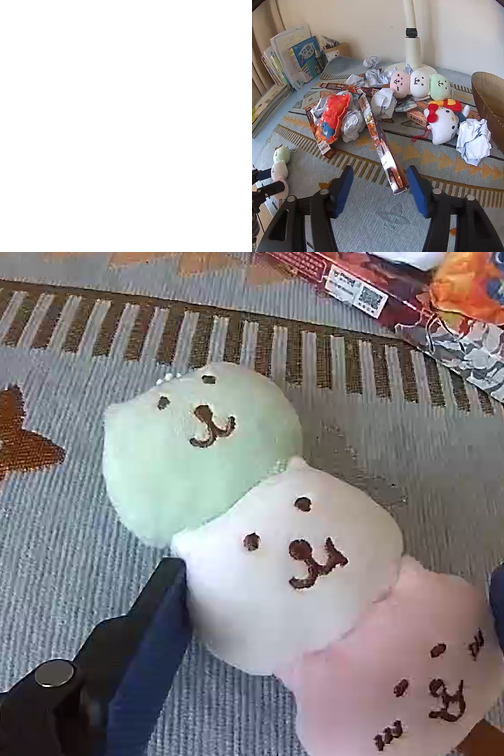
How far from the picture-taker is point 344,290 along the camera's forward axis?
185mm

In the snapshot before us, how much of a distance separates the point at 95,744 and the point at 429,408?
0.15 meters

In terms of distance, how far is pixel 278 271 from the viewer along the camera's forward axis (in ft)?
0.65

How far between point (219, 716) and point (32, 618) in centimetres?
5.0

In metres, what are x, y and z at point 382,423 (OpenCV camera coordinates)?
(0.042, -0.026, 0.169)

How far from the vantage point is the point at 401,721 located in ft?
0.32

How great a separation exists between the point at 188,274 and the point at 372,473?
101mm

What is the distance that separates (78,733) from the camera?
0.240 ft

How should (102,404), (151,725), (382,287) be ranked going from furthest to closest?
(382,287) > (102,404) > (151,725)

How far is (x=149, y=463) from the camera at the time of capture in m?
0.12

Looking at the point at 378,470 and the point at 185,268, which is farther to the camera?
the point at 185,268

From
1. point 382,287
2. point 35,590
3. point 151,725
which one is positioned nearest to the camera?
point 151,725

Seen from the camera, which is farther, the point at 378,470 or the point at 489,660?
the point at 378,470

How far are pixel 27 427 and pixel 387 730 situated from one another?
0.12 m

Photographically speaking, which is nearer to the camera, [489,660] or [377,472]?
[489,660]

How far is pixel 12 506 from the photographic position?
0.440 feet

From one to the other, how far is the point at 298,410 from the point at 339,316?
5.0cm

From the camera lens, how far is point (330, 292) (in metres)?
0.19

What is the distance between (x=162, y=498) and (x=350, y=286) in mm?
115

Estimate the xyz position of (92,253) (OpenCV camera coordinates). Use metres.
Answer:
(-0.064, -0.092, 0.183)

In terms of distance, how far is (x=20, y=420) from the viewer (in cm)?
14.6

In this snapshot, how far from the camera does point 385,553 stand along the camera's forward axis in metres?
0.11

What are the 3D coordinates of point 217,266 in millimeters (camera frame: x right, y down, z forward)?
(-15, -90, 191)
